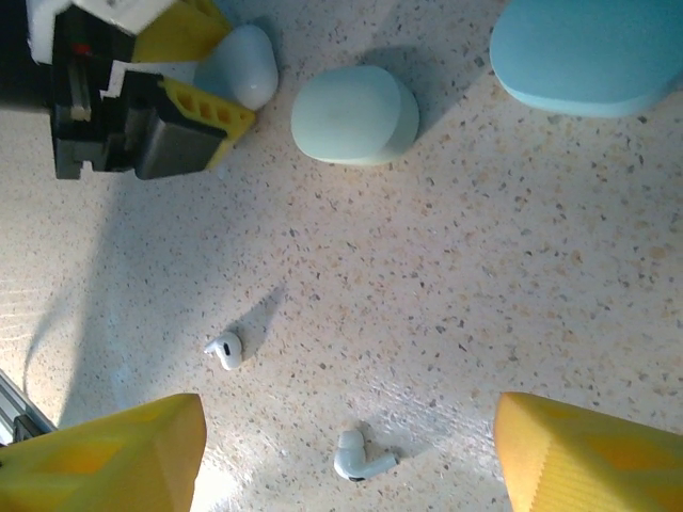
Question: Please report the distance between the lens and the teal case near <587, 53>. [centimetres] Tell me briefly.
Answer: The depth is 12.7 centimetres.

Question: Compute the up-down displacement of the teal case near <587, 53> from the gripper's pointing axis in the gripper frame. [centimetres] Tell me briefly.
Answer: The teal case near <587, 53> is 7.3 centimetres up.

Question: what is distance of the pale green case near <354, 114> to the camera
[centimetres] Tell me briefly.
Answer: Roughly 17.6 centimetres from the viewpoint.

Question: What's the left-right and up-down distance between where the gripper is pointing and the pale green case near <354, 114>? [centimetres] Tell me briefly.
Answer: Shift it 0.3 centimetres to the right and 4.9 centimetres up.

